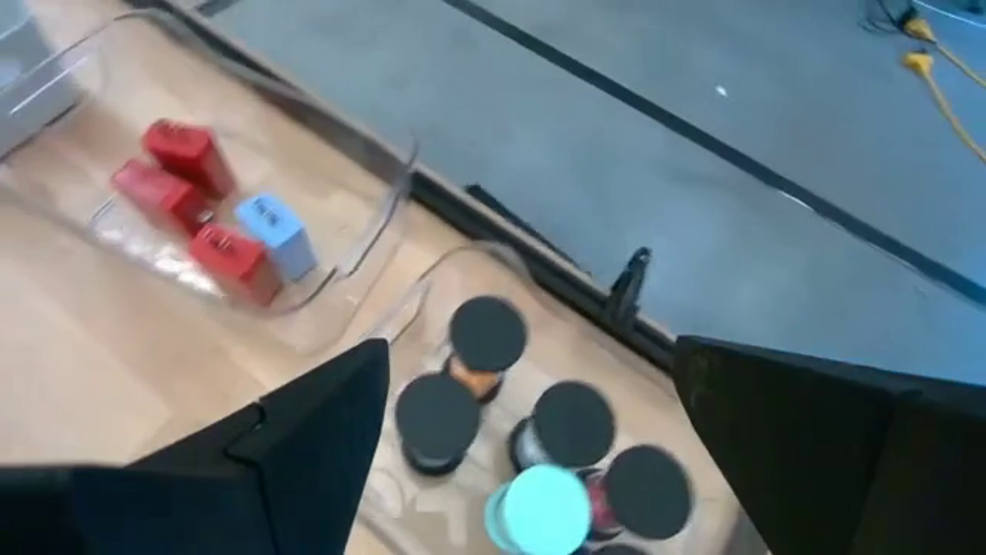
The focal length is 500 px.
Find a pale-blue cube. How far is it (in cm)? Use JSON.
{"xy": [273, 232], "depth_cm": 35.1}
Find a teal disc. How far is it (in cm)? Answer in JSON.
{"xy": [538, 509], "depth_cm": 25.2}
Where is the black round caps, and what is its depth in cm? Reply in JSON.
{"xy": [492, 327], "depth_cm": 29.2}
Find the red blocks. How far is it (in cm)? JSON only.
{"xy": [184, 201], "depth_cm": 37.2}
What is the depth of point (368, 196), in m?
0.446
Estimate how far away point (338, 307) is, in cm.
39.6
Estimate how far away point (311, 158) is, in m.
0.457
